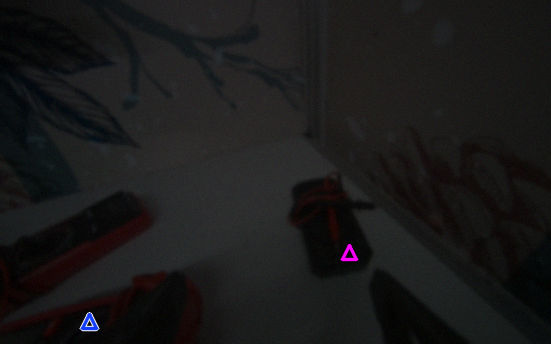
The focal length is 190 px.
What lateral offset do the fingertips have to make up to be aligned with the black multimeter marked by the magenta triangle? 0.073 m to the right
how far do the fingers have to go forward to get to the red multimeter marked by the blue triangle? About 0.021 m
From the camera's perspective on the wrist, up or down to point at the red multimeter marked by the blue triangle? Down
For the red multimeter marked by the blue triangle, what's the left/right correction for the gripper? 0.146 m to the left
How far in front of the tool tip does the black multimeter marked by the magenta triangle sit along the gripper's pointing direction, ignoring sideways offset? About 0.079 m
